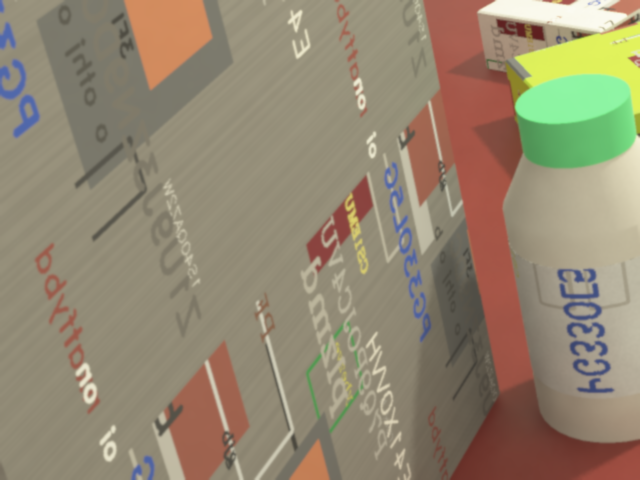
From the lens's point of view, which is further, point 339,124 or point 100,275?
point 339,124

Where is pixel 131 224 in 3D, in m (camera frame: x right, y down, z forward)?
(-0.036, -0.003, 0.296)

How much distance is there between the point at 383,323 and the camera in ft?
1.289

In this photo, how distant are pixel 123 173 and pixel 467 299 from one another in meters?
0.169

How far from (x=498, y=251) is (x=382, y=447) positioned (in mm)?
161

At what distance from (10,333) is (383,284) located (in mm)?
144

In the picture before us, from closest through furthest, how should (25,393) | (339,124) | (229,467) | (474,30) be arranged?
(25,393), (229,467), (339,124), (474,30)

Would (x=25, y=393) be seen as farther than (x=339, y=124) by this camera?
No

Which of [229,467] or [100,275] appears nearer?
[100,275]

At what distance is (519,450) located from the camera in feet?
1.439

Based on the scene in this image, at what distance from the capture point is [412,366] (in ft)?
1.341

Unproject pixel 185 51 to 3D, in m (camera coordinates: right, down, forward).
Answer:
(-0.027, -0.037, 0.310)

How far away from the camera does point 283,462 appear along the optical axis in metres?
0.350

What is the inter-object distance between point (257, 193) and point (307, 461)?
6.6 cm

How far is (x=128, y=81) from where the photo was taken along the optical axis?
293 millimetres

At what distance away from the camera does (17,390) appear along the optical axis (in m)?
0.268

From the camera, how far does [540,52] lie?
61.6 cm

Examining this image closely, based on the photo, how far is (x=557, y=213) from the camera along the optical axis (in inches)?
15.94

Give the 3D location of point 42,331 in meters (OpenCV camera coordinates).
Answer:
(-0.049, 0.016, 0.273)

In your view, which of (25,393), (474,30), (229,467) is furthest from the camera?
(474,30)

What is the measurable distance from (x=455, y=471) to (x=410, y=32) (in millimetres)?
124

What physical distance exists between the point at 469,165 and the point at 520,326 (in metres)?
0.123

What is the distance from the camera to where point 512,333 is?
49.3 cm
